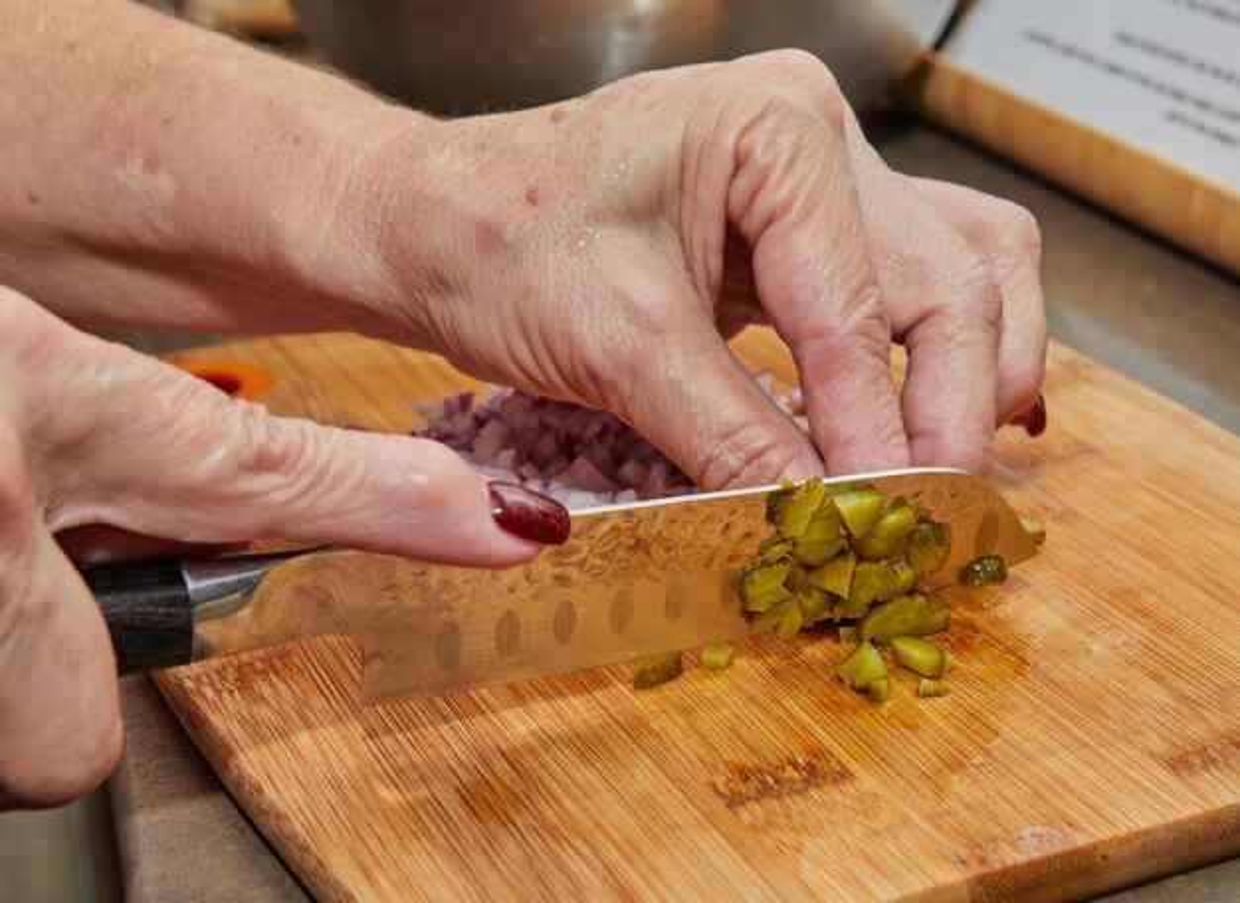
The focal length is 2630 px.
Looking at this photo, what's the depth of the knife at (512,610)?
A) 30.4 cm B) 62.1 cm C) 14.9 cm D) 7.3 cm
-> B
